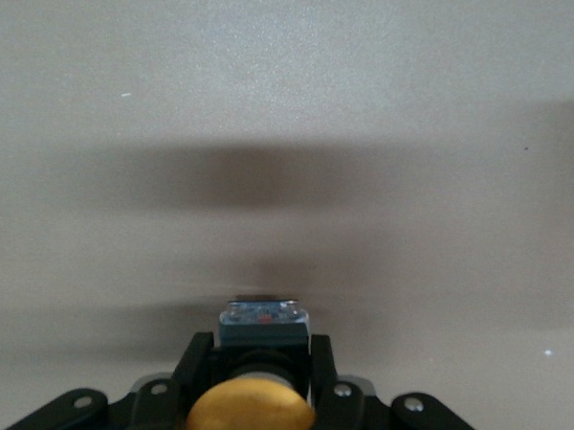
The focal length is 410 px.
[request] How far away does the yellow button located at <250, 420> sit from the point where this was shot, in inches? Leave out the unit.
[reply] 4
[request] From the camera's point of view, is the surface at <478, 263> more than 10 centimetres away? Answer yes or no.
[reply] yes
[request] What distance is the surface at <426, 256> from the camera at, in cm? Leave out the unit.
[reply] 19
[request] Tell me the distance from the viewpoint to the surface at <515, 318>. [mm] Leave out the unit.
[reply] 200
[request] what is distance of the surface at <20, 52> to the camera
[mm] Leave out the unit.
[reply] 169
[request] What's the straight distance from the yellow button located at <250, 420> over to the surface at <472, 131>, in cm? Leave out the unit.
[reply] 15
